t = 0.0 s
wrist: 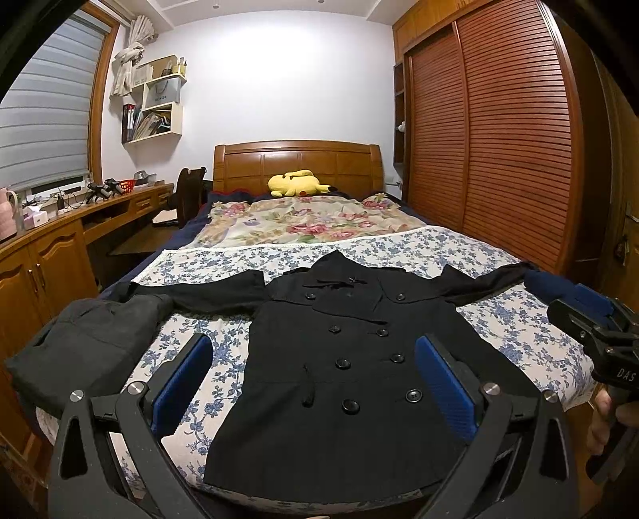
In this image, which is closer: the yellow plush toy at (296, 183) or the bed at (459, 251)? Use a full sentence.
Comparing the yellow plush toy at (296, 183) with the bed at (459, 251), the nearer to the camera is the bed.
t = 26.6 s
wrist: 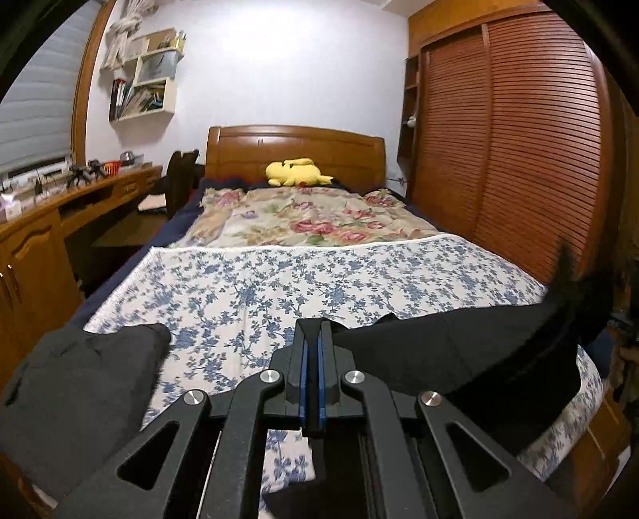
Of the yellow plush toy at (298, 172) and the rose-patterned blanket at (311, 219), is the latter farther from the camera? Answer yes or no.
No
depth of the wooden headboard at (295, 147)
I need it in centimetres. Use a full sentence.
The wooden headboard at (295, 147) appears at a camera distance of 162.3 cm.
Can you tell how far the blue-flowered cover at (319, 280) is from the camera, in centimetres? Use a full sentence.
The range from the camera to the blue-flowered cover at (319, 280) is 63.3 cm.
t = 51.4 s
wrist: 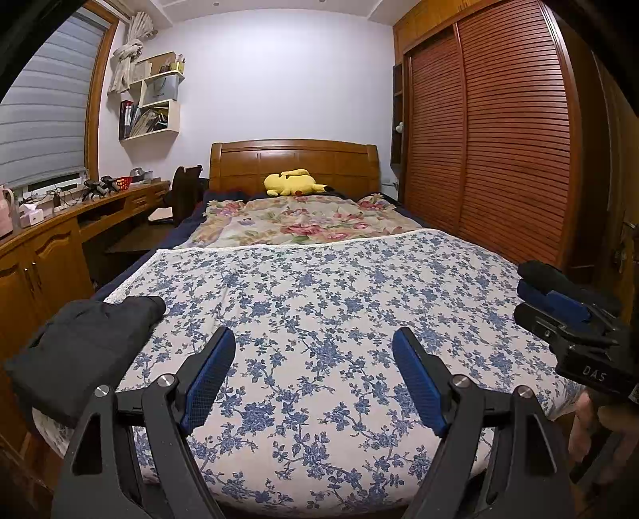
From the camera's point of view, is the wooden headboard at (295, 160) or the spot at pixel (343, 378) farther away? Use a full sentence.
Given the spot at pixel (343, 378) and the wooden headboard at (295, 160), the farther one from the lens is the wooden headboard at (295, 160).
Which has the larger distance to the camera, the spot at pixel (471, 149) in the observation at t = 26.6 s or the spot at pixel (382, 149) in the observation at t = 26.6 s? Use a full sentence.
Checking the spot at pixel (471, 149) in the observation at t = 26.6 s against the spot at pixel (382, 149) in the observation at t = 26.6 s, the farther from the camera turns out to be the spot at pixel (382, 149) in the observation at t = 26.6 s.
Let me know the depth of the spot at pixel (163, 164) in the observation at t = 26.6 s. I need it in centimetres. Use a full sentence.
Looking through the camera, the spot at pixel (163, 164) in the observation at t = 26.6 s is about 153.0 cm away.
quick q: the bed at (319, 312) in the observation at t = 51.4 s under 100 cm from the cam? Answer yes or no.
Yes
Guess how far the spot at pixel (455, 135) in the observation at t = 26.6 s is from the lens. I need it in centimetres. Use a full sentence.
Seen from the camera, the spot at pixel (455, 135) in the observation at t = 26.6 s lies at a depth of 107.1 cm.
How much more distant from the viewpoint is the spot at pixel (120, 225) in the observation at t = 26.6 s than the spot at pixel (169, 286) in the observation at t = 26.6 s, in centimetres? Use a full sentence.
With the spot at pixel (169, 286) in the observation at t = 26.6 s set to zero depth, the spot at pixel (120, 225) in the observation at t = 26.6 s sits at 51.7 cm.
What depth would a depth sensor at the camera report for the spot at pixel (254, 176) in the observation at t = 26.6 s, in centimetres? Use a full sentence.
Judging by eye, the spot at pixel (254, 176) in the observation at t = 26.6 s is 162.8 cm from the camera.
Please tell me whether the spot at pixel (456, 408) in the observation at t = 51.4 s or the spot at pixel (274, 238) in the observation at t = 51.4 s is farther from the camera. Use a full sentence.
Depth comparison of the spot at pixel (456, 408) in the observation at t = 51.4 s and the spot at pixel (274, 238) in the observation at t = 51.4 s: the farther is the spot at pixel (274, 238) in the observation at t = 51.4 s.
